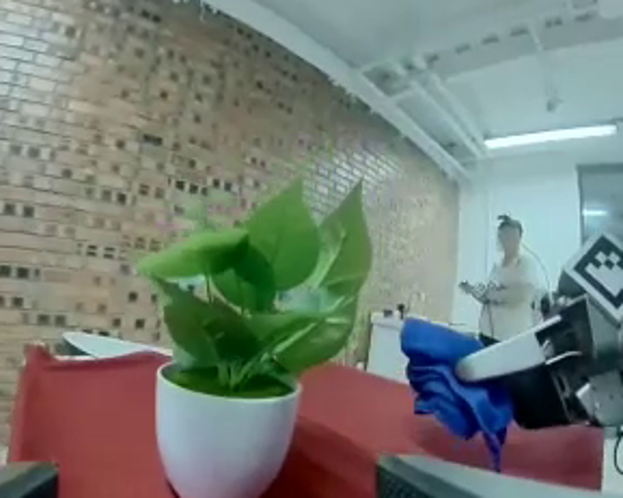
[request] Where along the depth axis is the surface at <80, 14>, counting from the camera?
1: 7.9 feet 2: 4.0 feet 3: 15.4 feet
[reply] 2: 4.0 feet
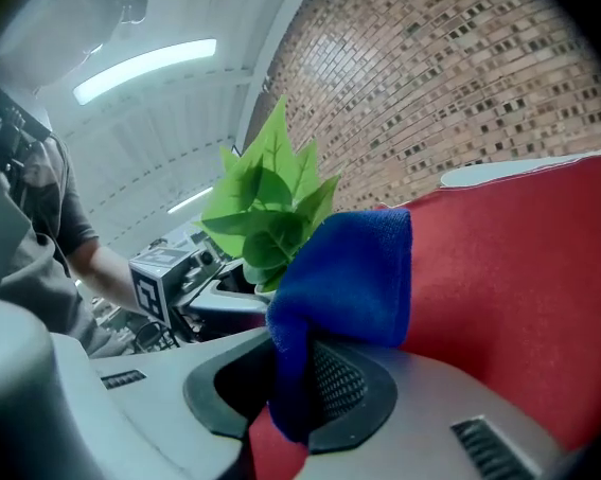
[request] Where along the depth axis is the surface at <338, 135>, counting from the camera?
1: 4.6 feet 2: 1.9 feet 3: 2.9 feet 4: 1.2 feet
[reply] 1: 4.6 feet
